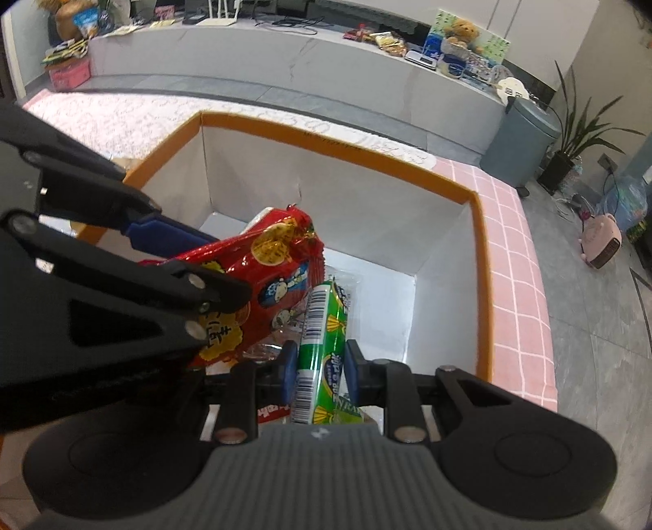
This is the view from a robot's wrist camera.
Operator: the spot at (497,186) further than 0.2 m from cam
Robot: yes
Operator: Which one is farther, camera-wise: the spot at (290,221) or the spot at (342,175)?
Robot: the spot at (342,175)
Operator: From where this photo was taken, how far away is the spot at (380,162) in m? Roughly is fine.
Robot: 0.19 m
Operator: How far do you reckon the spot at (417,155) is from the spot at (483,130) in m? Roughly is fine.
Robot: 1.07 m
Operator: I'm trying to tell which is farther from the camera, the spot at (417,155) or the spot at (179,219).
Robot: the spot at (417,155)
